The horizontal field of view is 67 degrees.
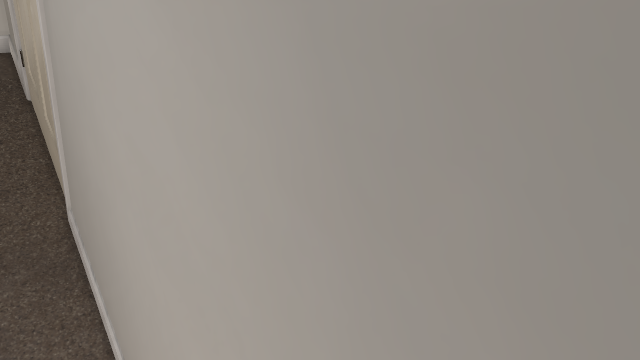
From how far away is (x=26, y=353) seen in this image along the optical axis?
1617 mm

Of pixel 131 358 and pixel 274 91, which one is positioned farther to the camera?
pixel 131 358

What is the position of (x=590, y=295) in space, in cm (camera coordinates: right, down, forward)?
(11.7, 5.0, 21.0)

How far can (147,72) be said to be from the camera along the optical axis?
67.7 centimetres

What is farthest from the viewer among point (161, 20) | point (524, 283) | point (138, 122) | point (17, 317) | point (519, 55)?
point (17, 317)

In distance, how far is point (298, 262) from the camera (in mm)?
427

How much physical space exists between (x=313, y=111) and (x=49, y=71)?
1.435 m

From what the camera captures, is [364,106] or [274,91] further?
[274,91]

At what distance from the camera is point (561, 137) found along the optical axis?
0.205m

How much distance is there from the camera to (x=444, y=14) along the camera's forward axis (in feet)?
0.790

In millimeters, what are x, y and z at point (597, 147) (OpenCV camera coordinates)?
(111, -13, 194)

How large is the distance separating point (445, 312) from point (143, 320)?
101.1 centimetres

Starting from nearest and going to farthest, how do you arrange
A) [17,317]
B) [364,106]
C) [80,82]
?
1. [364,106]
2. [80,82]
3. [17,317]

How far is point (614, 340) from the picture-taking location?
0.205m

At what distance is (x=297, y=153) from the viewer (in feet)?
1.272

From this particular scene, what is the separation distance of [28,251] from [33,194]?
0.297 metres

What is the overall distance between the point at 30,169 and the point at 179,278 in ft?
5.694

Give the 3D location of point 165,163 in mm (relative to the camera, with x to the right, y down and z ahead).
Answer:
(-223, -24, 702)

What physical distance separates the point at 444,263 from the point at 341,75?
13.6cm

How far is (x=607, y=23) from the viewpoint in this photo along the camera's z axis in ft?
0.593

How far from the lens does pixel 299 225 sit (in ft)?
1.349

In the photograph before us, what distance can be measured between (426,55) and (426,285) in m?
0.136

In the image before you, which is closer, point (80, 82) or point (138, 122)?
point (138, 122)
